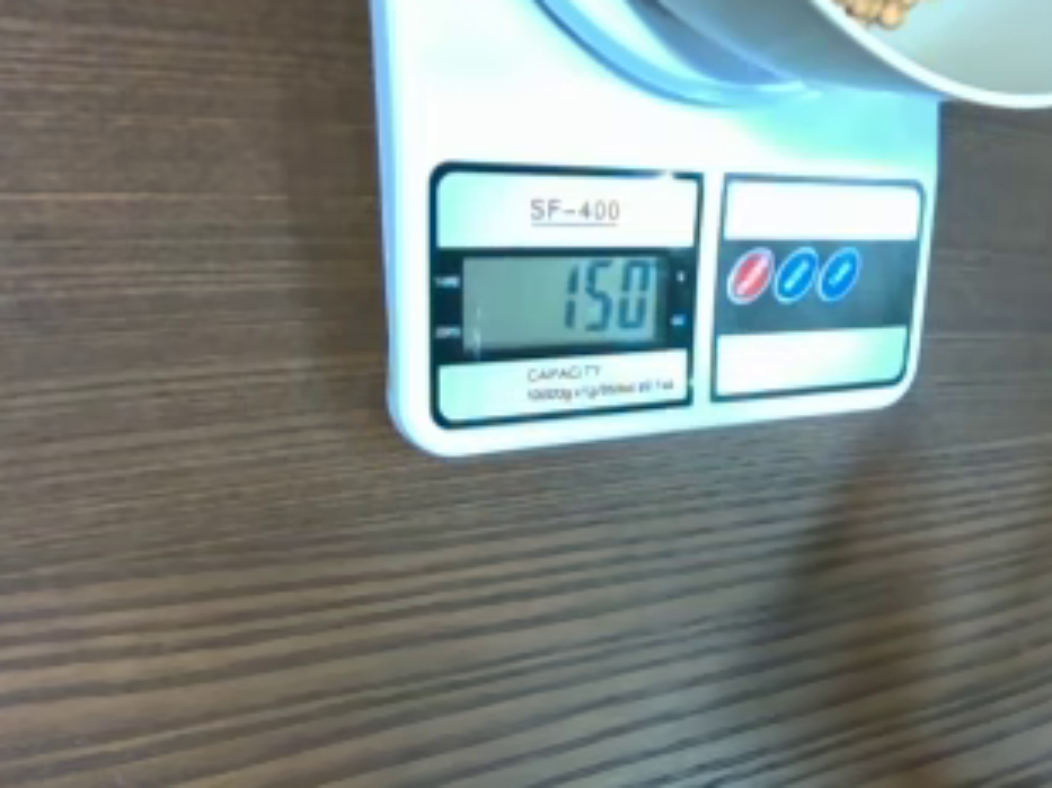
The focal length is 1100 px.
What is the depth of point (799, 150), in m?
0.269
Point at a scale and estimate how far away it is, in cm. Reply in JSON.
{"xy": [654, 207], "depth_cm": 25.0}
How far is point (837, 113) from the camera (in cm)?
27.2
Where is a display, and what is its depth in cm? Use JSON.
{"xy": [542, 299], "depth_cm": 24.1}
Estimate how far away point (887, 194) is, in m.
0.288
